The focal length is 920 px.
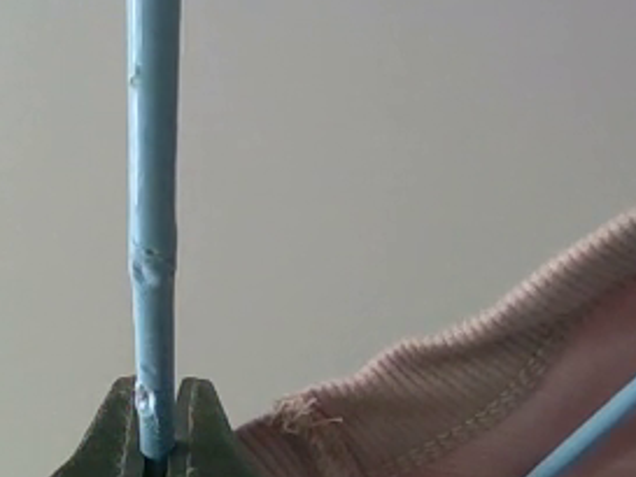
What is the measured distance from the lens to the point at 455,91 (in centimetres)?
37.0

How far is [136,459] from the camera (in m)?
0.105

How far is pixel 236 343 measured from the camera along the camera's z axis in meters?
0.380

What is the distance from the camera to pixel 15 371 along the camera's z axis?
1.286 ft

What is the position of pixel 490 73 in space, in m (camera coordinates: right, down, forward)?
(0.066, -0.064, 0.368)

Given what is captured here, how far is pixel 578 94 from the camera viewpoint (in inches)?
14.43

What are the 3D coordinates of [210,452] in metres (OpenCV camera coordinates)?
(-0.013, 0.026, 0.108)

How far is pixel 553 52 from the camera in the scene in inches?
14.40

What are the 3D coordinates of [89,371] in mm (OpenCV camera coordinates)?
(-100, 58, 390)

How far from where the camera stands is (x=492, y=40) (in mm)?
367

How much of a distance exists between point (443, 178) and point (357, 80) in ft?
0.170

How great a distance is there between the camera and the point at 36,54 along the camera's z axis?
384mm

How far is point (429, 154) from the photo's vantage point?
1.220 ft
